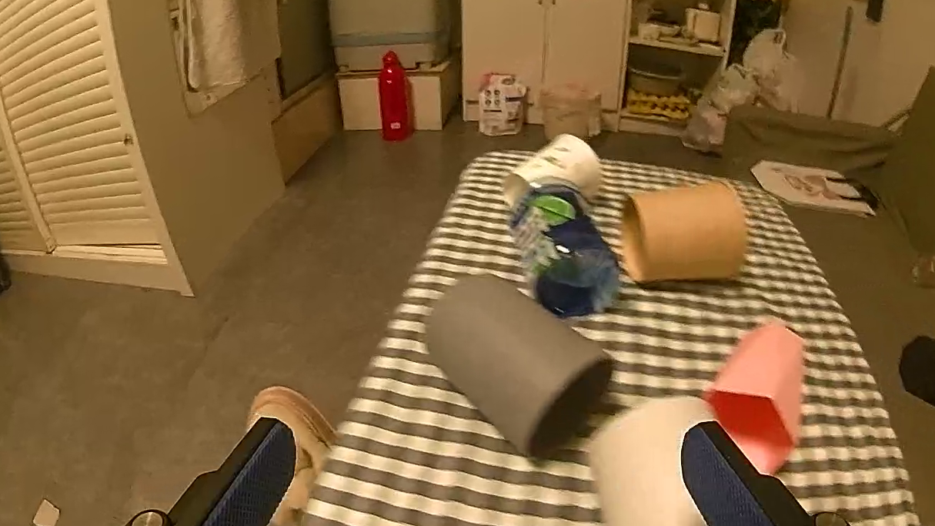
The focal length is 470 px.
- Would swinging the camera right bring the tan paper cup at pixel <689, 232> closer to the middle of the image?
[A] yes
[B] no
- A
- If a robot told to pick up whichever of the tan paper cup at pixel <689, 232> or the grey cylindrical cup at pixel <527, 368> is on the left grabbed the wrong one, which did it grab?
[A] the grey cylindrical cup
[B] the tan paper cup
- B
- Under the rule 'ignore the grey cylindrical cup at pixel <527, 368> unless it is the farther of it and the white cylindrical cup at pixel <566, 159> from the lens', is the grey cylindrical cup at pixel <527, 368> ignored?
[A] yes
[B] no
- A
